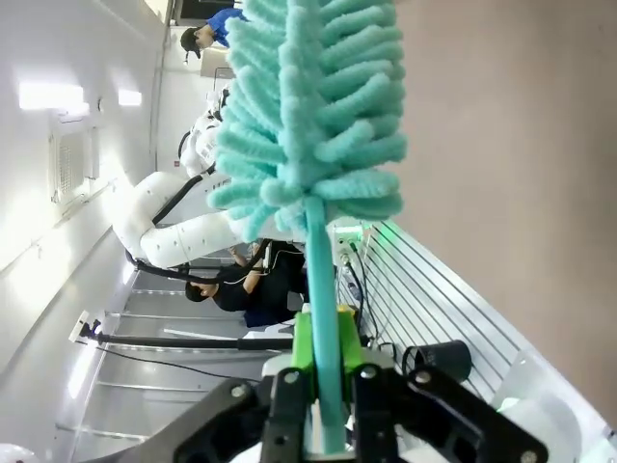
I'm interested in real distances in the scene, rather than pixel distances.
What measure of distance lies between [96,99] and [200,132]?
1908 millimetres

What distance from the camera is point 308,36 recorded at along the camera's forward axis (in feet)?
0.399

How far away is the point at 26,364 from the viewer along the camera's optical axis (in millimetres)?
1798

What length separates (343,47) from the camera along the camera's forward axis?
0.408 ft

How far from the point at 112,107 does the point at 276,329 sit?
3626 mm

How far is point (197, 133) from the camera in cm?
212.7

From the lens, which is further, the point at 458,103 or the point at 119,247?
the point at 119,247

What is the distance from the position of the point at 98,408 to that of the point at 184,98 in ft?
16.316

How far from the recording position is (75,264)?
2776 millimetres

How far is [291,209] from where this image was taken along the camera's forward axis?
0.134 meters

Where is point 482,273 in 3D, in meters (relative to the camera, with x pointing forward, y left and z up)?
(0.344, -0.189, -0.038)

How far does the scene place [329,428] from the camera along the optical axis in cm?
11.9

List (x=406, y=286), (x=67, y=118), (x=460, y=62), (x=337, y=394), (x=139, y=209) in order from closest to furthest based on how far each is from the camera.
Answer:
1. (x=337, y=394)
2. (x=460, y=62)
3. (x=406, y=286)
4. (x=139, y=209)
5. (x=67, y=118)

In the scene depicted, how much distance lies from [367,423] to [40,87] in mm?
2934

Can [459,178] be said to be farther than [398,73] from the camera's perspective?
Yes

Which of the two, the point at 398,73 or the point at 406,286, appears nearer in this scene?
the point at 398,73

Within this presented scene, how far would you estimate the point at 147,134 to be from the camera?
5.047 m

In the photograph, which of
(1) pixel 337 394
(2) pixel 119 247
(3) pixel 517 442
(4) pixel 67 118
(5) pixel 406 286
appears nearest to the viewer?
(3) pixel 517 442

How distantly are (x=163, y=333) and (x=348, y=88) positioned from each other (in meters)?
4.228

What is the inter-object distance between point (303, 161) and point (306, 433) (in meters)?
0.092

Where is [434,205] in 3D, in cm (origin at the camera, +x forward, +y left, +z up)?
(44.2, -16.7, 4.4)

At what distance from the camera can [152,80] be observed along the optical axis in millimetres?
4863

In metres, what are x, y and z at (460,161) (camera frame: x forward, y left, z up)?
(0.384, -0.182, 0.093)
